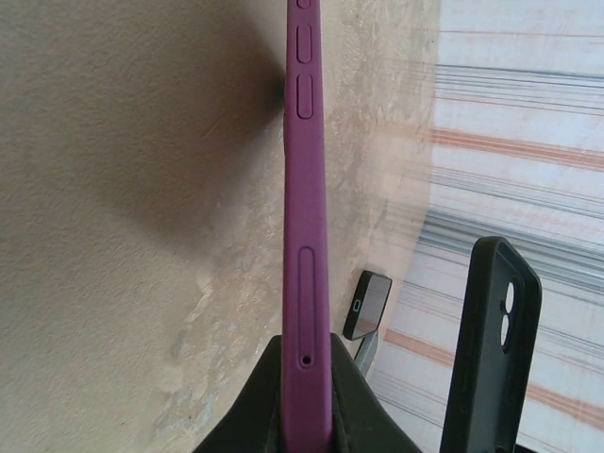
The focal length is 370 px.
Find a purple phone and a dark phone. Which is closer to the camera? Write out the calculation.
Purple phone: at (307, 415), depth ≈ 6.0 cm
Dark phone: at (372, 292), depth ≈ 39.9 cm
Compare the depths: 6.0 < 39.9
Closer to the camera: purple phone
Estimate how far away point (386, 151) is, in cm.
33.0
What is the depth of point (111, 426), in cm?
11.5
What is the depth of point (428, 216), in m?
0.792
